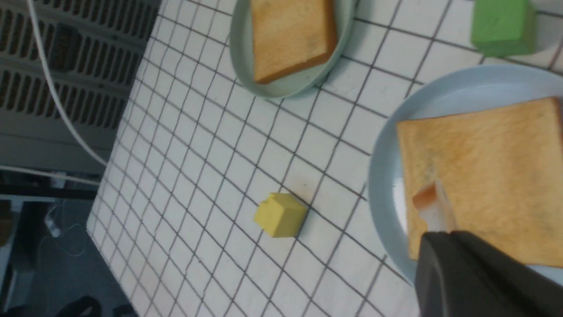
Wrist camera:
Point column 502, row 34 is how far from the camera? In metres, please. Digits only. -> 0.284
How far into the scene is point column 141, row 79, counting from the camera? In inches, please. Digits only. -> 28.3
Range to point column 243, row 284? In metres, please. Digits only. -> 0.482
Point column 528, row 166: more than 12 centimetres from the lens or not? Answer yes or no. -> yes
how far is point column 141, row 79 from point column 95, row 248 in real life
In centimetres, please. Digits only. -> 198.0
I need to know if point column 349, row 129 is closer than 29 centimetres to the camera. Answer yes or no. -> no
